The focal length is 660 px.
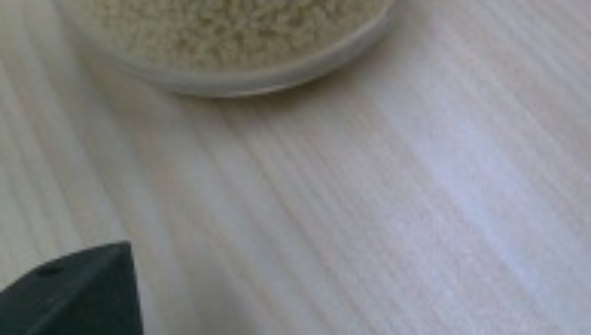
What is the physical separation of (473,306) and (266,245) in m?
0.03

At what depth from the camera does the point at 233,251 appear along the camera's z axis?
0.08 m

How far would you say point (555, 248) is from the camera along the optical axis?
7.7 centimetres

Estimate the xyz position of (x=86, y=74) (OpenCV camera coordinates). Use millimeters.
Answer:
(-29, -13, 101)

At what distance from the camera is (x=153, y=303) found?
0.08 metres

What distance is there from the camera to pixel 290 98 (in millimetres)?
94

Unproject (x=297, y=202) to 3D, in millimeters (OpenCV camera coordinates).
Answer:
(1, 5, 85)

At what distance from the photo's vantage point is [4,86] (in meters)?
0.10

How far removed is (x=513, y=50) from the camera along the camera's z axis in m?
0.10

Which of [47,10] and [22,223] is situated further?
[47,10]

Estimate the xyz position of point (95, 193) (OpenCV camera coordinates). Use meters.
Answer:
(-0.025, 0.004, 0.090)

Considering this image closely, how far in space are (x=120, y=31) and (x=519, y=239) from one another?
5.2 cm

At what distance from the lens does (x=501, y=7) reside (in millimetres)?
99

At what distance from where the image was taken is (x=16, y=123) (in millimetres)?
97

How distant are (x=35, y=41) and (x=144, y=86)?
20 millimetres

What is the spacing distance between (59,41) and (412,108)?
53mm

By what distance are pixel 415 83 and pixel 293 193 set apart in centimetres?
2.4

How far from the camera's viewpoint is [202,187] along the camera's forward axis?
88 mm
